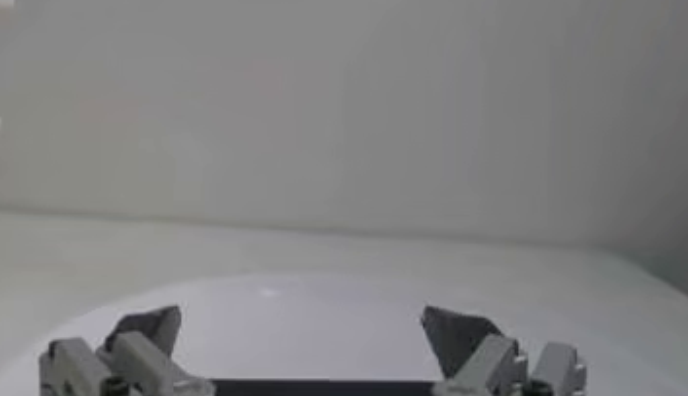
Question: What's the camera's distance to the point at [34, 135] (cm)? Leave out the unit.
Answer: 59.4

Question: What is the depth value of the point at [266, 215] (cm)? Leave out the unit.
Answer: 63.1

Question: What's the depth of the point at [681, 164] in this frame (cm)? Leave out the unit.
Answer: 64.0

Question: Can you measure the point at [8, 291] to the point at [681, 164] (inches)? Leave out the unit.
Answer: 23.6

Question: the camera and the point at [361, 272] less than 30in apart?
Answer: Yes.

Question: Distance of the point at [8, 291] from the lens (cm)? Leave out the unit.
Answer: 42.1

